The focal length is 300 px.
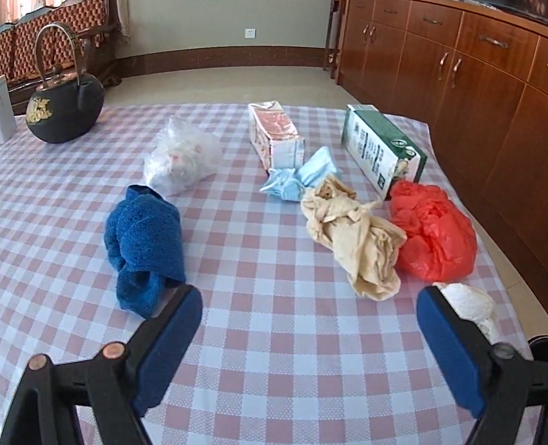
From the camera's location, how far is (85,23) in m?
1.608

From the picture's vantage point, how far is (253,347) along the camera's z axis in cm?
17.7

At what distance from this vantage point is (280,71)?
227.3cm

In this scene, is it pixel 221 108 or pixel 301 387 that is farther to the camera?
pixel 221 108

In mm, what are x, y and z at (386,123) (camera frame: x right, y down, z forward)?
(124, -111, 305)

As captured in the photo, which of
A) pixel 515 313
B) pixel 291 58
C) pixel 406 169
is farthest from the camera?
pixel 291 58

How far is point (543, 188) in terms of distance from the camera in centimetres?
62.1

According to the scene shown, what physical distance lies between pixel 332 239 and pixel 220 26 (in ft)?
8.244

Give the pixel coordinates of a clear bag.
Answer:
(180,163)

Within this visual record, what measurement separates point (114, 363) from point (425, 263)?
0.191 metres

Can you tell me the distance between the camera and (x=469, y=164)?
3.094ft

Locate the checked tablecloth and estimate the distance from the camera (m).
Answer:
(295,354), 0.173 m

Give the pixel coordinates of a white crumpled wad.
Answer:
[469, 303]

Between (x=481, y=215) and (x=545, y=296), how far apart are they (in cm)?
40.4

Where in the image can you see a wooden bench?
(50, 36)

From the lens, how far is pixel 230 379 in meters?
0.160

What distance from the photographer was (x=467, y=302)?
0.155m

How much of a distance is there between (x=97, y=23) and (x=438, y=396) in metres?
2.677

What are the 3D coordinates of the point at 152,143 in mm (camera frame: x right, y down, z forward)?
(-166, -103, 370)

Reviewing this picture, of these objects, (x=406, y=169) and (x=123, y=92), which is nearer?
(x=406, y=169)

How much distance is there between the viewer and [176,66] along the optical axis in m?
2.233

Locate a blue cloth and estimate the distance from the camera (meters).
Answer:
(143, 246), 0.186 meters

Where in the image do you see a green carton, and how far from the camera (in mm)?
(381, 151), 279 mm
